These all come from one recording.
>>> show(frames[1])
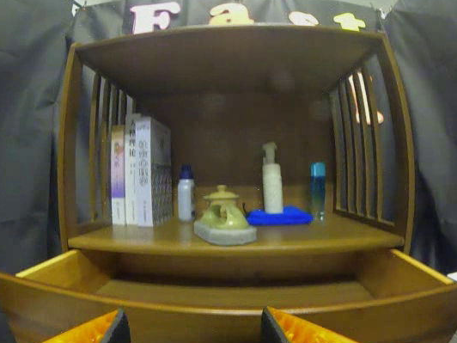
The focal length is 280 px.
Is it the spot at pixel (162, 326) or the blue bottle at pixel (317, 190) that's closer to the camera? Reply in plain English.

Of the two, the spot at pixel (162, 326) and the blue bottle at pixel (317, 190), the one nearest the camera is the spot at pixel (162, 326).

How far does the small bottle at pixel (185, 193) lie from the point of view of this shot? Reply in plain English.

From where the picture was taken, the small bottle at pixel (185, 193) is about 23.5 inches away.

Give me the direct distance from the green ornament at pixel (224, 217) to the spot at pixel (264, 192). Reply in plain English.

In the real scene, the green ornament at pixel (224, 217) and the spot at pixel (264, 192) are separated by 9.6 inches, point to point.

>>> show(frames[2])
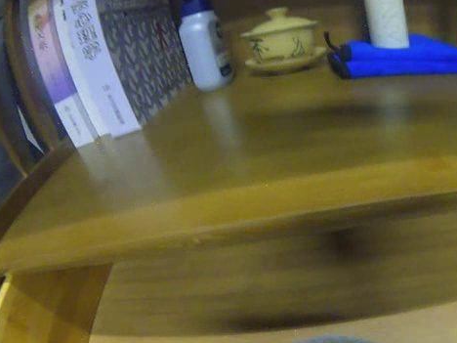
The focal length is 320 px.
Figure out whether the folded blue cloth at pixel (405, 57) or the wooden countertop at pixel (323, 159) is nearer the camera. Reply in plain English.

Looking at the wooden countertop at pixel (323, 159) and the folded blue cloth at pixel (405, 57), what sits nearer the lens is the wooden countertop.

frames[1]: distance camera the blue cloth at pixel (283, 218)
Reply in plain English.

The camera sees the blue cloth at pixel (283, 218) at a depth of 21.8 inches.

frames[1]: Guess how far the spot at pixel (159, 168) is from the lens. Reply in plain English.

The depth of the spot at pixel (159, 168) is 23.5 inches.

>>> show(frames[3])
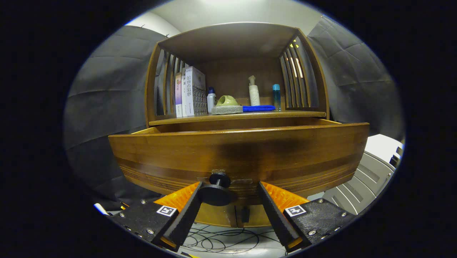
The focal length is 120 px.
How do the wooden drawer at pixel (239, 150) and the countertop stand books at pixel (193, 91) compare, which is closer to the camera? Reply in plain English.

In this photo, of the wooden drawer at pixel (239, 150) and the countertop stand books at pixel (193, 91), the one closer to the camera is the wooden drawer.

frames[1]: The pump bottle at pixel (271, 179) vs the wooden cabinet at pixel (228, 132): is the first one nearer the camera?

Yes

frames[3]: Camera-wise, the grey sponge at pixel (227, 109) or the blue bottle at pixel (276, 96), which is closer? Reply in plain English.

Weighing the grey sponge at pixel (227, 109) against the blue bottle at pixel (276, 96) for camera distance, the nearer is the grey sponge.

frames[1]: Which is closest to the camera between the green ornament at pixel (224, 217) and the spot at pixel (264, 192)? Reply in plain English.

Out of the green ornament at pixel (224, 217) and the spot at pixel (264, 192), closest to the camera is the green ornament at pixel (224, 217).

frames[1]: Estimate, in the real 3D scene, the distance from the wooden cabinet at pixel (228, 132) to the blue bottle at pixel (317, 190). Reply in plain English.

The wooden cabinet at pixel (228, 132) and the blue bottle at pixel (317, 190) sit about 11.2 inches from each other.

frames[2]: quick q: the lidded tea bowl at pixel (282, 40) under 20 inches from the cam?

Yes

